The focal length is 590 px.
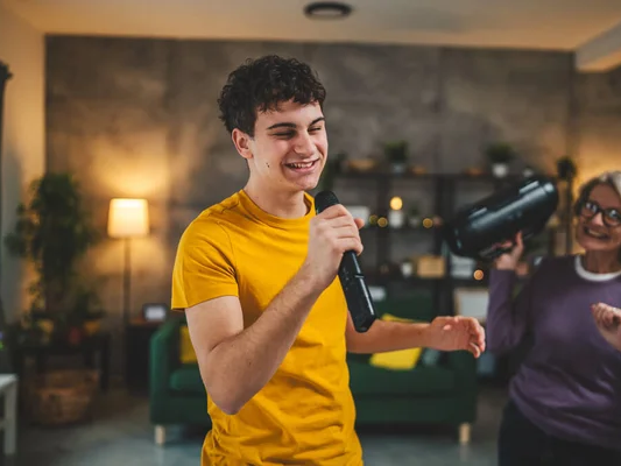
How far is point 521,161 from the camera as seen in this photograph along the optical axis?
530 centimetres

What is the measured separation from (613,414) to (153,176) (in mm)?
4237

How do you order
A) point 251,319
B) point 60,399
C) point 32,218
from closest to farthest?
point 251,319 < point 60,399 < point 32,218

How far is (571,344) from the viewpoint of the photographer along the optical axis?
5.42ft

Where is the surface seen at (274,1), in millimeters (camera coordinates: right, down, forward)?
(-245, -1574, 4051)

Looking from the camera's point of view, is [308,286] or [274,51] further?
[274,51]

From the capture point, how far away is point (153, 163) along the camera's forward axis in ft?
16.8

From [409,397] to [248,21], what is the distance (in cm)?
299

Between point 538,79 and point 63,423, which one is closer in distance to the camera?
point 63,423

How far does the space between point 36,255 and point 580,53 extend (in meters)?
4.73

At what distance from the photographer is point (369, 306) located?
0.86m

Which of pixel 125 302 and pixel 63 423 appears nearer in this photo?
pixel 63 423

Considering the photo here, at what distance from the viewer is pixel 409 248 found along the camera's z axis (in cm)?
528

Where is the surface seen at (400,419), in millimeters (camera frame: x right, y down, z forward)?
(566, 1178, 3738)

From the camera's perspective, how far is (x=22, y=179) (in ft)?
15.0

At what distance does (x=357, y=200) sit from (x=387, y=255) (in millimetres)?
553

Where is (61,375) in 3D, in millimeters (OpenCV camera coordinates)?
(-1741, 997, 4179)

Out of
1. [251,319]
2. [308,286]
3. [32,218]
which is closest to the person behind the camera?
[308,286]

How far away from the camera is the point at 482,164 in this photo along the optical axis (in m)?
5.31

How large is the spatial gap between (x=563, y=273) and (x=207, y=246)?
3.94 feet

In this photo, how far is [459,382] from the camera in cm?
375

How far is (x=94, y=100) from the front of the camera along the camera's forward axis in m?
5.11

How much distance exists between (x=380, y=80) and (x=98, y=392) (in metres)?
3.50
